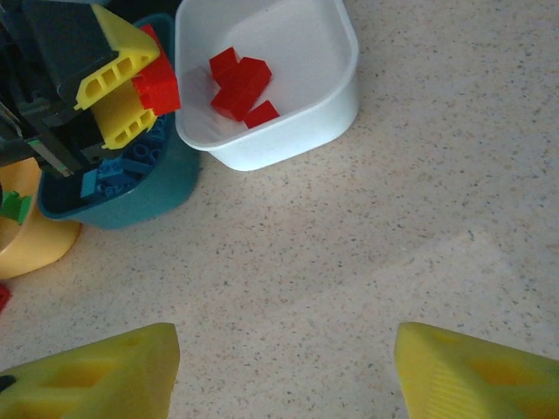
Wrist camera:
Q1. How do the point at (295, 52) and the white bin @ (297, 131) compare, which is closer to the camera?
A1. the white bin @ (297, 131)

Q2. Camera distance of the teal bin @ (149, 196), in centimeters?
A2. 30.7 cm

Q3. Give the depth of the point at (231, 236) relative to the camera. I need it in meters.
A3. 0.309 m

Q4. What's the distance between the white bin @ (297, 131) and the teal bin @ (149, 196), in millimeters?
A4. 145 mm

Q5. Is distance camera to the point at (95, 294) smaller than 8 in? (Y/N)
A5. N

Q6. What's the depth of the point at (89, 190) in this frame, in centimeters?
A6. 36.2 cm

